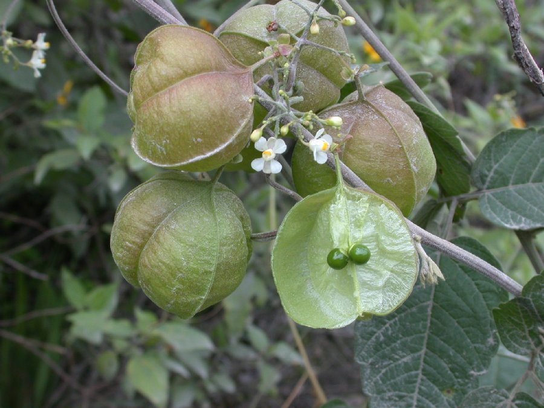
1. open gripper how much for the inflated green seed pod near (x=182, y=242)? Give it in centimetres. Number only.
3.3
2. From the camera, how far is the inflated green seed pod near (x=182, y=242)? Give it in centimetres. Number only.
18.3
